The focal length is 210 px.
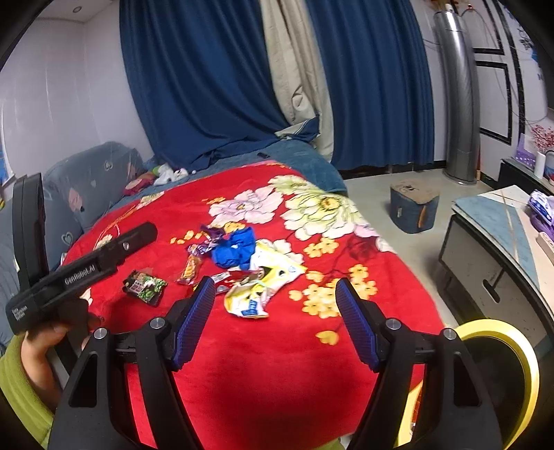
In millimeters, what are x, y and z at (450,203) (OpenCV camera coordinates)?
(1392, -188, 1254)

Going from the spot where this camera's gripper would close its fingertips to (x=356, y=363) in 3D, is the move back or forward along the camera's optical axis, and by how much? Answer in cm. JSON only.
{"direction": "forward", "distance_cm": 2.4}

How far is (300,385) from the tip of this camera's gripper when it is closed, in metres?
0.106

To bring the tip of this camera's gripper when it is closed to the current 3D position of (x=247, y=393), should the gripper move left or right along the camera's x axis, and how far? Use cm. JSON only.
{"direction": "left", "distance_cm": 2.7}

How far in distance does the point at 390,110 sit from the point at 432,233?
116.1 centimetres

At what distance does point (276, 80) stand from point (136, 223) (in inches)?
54.51

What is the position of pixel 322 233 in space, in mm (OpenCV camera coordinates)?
(73, 9, 321)

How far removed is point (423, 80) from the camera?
1226mm

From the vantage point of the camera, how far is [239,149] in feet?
4.802

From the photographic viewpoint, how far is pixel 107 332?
62 mm

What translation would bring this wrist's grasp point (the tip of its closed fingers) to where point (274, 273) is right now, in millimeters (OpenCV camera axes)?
(-3, 19, 125)

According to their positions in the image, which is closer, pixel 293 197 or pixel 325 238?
pixel 325 238

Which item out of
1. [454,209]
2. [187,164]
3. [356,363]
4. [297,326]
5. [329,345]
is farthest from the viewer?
[187,164]

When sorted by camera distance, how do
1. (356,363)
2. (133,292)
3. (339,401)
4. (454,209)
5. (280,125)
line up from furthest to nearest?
(280,125)
(454,209)
(133,292)
(356,363)
(339,401)

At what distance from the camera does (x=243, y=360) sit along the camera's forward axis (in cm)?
17.5

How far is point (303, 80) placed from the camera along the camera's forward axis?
131.5 centimetres

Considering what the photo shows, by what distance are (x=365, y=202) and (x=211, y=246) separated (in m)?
1.424

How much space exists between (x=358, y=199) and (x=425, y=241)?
0.649m

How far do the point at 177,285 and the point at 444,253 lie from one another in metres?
0.920

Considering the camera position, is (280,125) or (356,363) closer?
(356,363)

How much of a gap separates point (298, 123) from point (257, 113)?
34.2 cm

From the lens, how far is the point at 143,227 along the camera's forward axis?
6.28 inches

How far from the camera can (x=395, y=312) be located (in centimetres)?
18.6

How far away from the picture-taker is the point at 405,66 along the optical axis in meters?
1.224

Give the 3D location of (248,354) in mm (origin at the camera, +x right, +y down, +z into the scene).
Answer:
(-27, 125, 181)

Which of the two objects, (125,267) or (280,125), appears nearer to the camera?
(125,267)

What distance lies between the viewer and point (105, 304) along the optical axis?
0.261 meters
